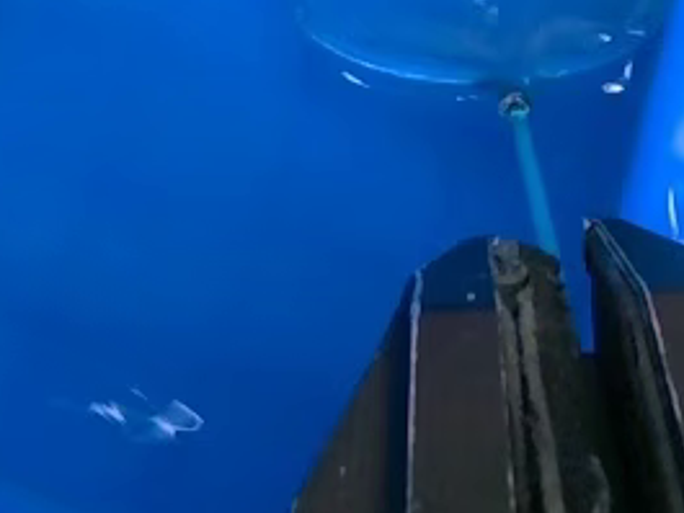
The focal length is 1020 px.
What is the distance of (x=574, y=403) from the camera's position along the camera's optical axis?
0.225 feet

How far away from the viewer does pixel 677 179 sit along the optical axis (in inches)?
3.90

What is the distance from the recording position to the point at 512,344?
0.230 feet

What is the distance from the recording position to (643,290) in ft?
0.23

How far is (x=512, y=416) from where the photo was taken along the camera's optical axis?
0.212ft

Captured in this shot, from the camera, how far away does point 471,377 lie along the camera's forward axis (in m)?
0.07

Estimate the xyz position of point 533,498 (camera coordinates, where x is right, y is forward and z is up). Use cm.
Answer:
(1.2, 6.1, -1.5)

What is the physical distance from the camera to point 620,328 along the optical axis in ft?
0.23

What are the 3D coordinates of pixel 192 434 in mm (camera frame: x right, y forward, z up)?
(-22, 162, -27)

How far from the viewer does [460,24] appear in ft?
0.56
